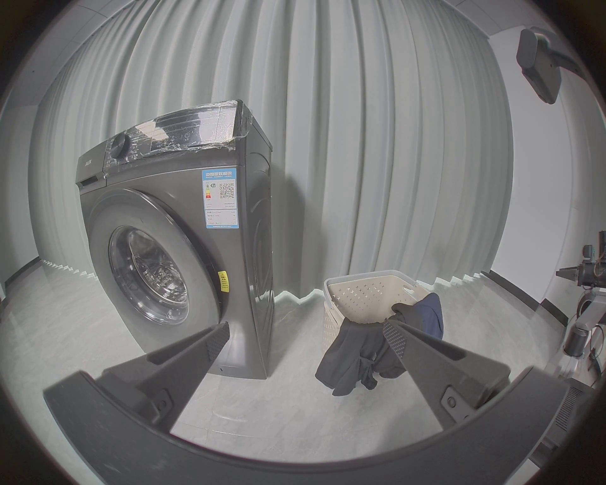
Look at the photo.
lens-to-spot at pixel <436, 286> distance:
1117 millimeters
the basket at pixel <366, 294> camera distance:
681 millimeters
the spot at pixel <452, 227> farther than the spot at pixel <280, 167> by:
140 millimeters
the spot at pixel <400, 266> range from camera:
1074 millimeters
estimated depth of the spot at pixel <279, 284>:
1002 millimeters
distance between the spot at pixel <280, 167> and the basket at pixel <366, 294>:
732 millimeters
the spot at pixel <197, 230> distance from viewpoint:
295 millimeters
